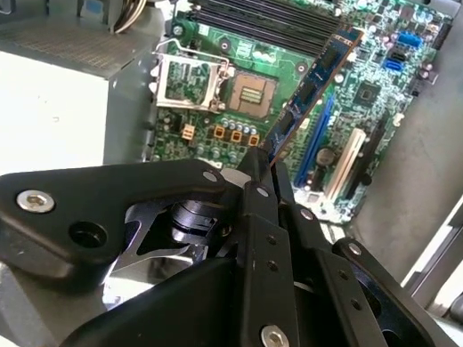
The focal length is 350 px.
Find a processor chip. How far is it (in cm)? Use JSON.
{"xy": [254, 91], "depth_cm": 34.3}
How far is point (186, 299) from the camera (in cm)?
7.2
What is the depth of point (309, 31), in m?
0.314
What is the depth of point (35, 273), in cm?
6.5
